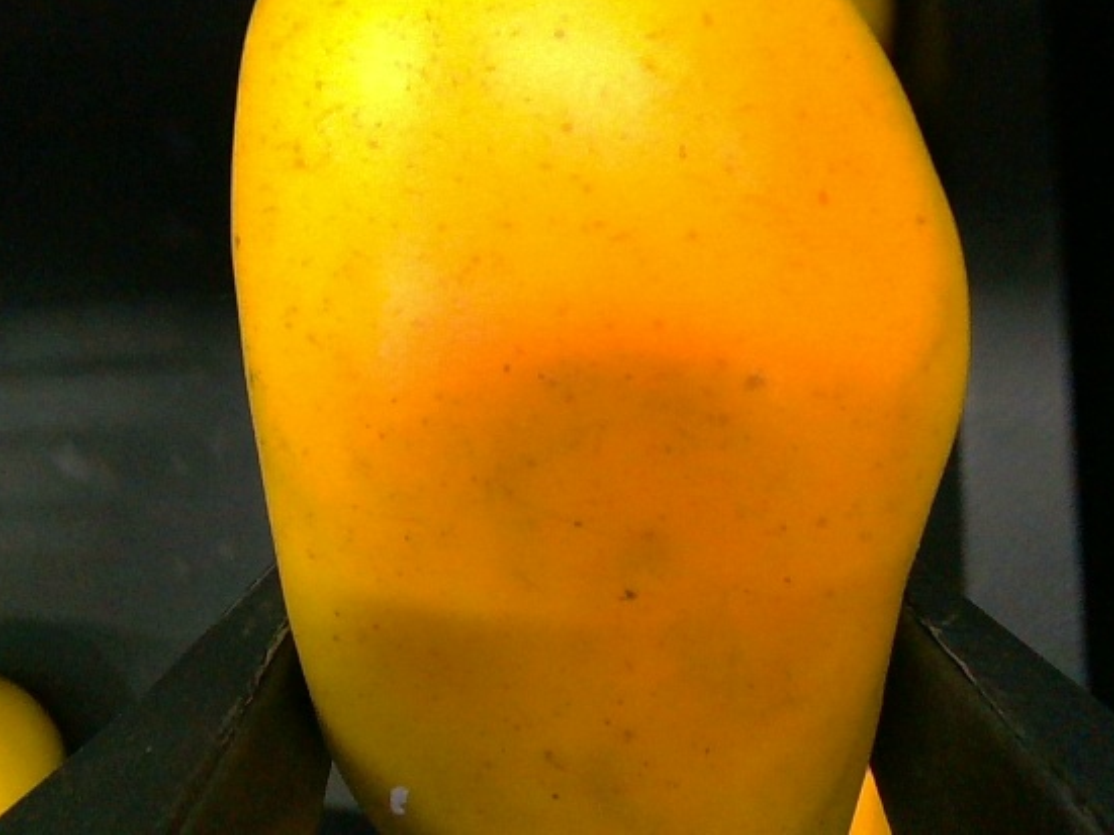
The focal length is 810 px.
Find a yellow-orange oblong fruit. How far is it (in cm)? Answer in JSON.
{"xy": [601, 290], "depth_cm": 5.8}
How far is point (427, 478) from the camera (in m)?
0.060
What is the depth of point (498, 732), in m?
0.065
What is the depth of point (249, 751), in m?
0.066
